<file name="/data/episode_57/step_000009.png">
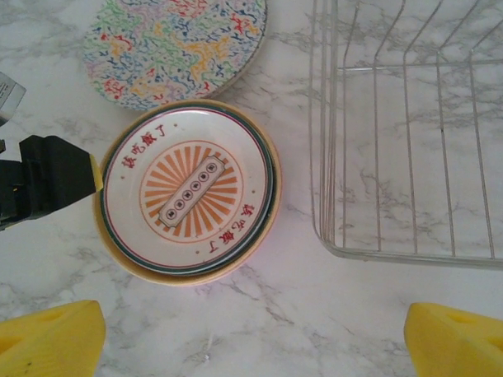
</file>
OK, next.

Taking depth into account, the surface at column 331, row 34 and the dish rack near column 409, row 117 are 14.4 cm apart.
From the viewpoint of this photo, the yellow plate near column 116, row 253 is 31.6 cm away.
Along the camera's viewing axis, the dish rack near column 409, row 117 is 34.3 cm out.
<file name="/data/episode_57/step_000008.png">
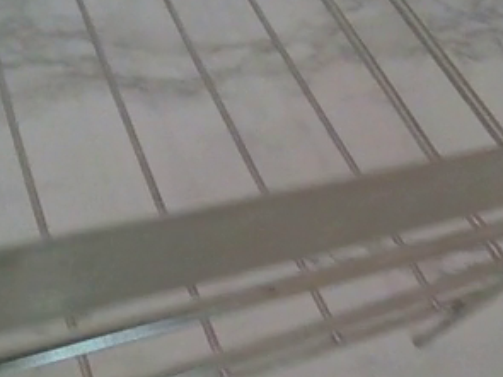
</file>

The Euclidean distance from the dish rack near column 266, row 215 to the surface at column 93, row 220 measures 14.0 cm.
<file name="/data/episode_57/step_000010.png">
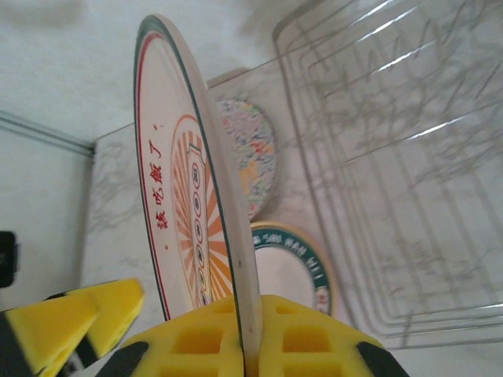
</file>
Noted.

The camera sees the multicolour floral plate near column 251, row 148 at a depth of 50.9 cm.
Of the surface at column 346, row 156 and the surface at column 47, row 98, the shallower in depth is the surface at column 346, row 156.
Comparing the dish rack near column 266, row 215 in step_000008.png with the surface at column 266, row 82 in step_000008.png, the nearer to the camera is the dish rack near column 266, row 215 in step_000008.png.
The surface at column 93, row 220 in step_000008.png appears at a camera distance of 20.9 cm.
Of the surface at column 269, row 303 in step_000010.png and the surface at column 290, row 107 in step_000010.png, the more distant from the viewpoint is the surface at column 290, row 107 in step_000010.png.
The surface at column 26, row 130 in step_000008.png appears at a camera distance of 22.9 cm.
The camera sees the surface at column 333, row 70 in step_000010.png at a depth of 47.3 cm.
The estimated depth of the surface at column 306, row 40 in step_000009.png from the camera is 40.2 cm.
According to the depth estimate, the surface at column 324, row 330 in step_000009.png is 29.3 cm from the camera.
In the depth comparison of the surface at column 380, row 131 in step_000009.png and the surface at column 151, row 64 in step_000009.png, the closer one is the surface at column 380, row 131 in step_000009.png.
